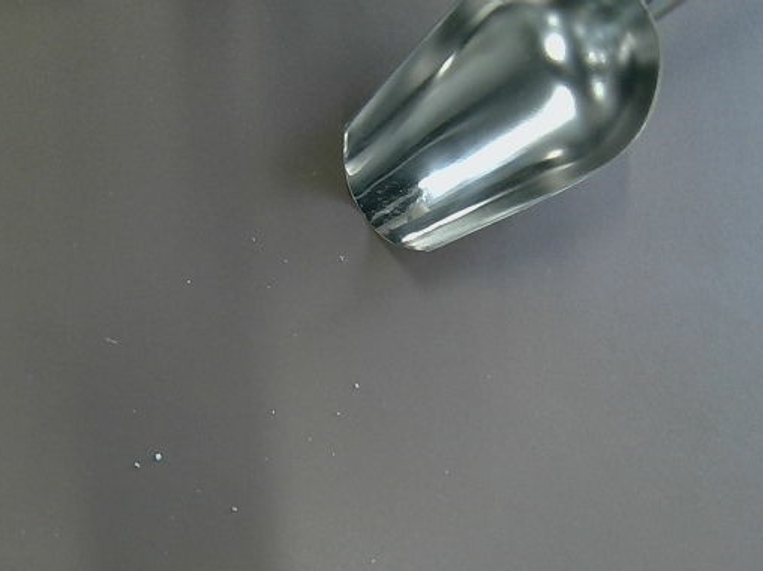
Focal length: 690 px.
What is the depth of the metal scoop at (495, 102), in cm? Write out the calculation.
Actual size ~ 14.8 cm
Edge pixels: (347, 173), (653, 28)
Size in pixels = sqrt((653 - 347)**2 + (173 - 28)**2) = 339 px
Depth = focal length * actual size / size in pixels = 690 * 14.8 / 339 = 30.1 cm
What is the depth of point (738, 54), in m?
0.346
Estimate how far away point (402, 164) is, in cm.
32.5
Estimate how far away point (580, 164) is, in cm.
31.8
